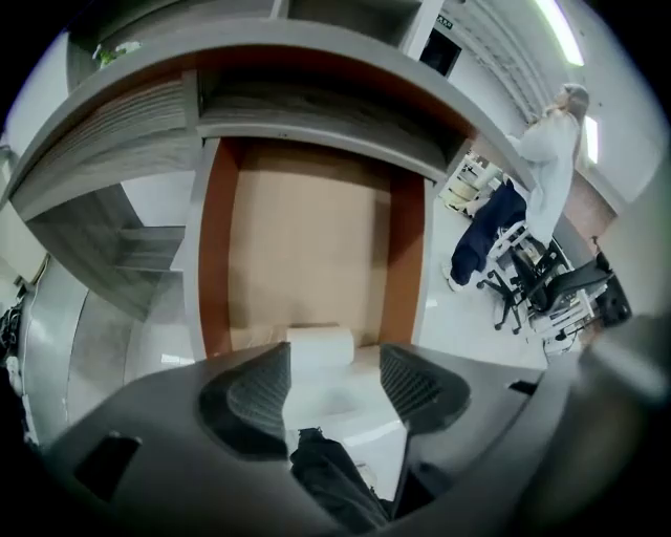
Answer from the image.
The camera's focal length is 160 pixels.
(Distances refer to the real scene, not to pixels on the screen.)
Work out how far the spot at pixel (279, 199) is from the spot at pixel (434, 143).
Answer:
15.4cm.
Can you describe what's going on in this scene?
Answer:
A two-fingered gripper is positioned at a grey wood-grain piece of furniture with an open drawer, and a white object sits between its fingertips. Behind it on the right, there is a bright room with a black office chair, dark fabric draped over something, and a person dressed in white. The view is strongly curved by a wide-angle lens.
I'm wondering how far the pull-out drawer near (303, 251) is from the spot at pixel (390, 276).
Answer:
9.5cm.
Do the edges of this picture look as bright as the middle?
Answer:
No, the corners fade to black, while the middle is well lit.
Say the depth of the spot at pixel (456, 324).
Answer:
82.7cm.
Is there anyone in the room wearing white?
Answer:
Yes, a person in white clothing and a light head covering is on the right side.
